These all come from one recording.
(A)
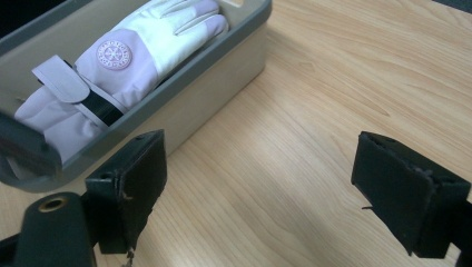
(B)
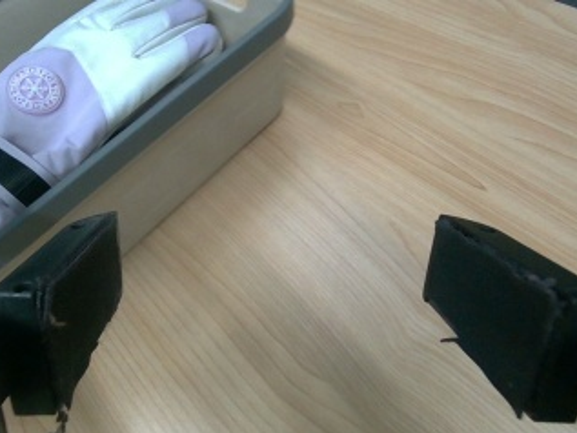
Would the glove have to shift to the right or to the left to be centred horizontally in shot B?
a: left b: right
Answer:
b
